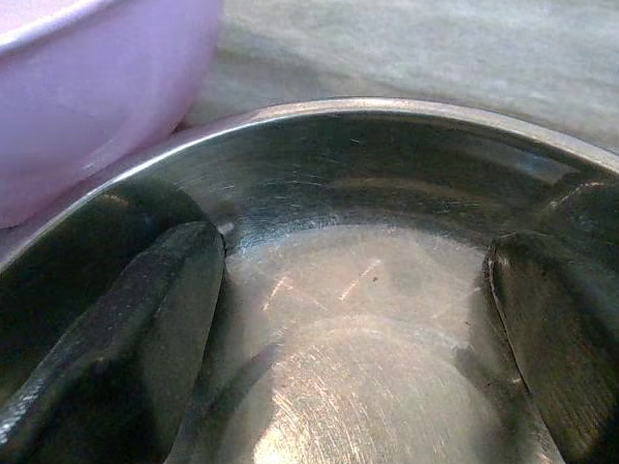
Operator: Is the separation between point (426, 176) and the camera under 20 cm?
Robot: yep
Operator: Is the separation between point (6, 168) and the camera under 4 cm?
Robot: nope
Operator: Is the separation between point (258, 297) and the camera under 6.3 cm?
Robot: nope
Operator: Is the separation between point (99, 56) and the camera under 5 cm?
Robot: nope
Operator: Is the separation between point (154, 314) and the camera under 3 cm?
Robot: nope
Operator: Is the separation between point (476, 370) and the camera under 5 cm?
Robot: nope
